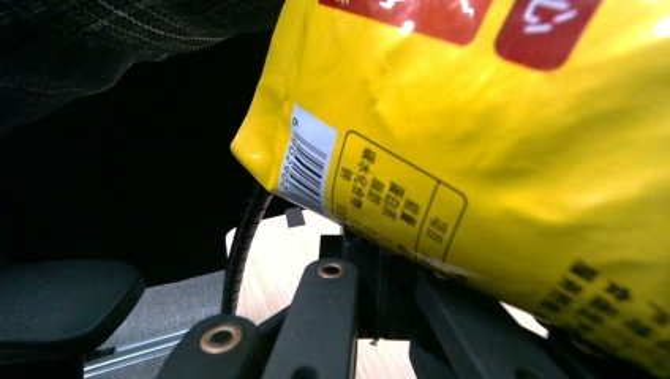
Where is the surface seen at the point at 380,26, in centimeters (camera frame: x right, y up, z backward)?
(0.8, 2.7, -5.7)

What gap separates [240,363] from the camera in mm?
51

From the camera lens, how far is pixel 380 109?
58 millimetres

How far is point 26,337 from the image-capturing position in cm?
22.2

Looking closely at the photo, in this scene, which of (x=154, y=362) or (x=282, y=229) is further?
(x=154, y=362)

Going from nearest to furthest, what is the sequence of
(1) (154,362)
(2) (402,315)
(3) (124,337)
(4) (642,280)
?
(4) (642,280)
(2) (402,315)
(1) (154,362)
(3) (124,337)

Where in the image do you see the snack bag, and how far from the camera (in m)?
(508,142), 0.048 m

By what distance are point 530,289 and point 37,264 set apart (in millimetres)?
381

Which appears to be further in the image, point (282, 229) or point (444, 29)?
point (282, 229)

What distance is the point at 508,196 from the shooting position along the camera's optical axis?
0.050m

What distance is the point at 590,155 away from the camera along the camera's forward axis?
4.5cm

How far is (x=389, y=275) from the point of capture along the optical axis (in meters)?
0.079

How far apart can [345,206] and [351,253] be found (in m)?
0.020

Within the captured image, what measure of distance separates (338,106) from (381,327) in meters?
0.052

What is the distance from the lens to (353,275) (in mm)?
72

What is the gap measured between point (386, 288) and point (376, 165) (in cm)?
3.4

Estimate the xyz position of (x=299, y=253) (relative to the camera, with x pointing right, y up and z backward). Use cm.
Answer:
(-3.7, -6.7, -36.0)

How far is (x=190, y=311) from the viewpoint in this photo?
122.1 cm
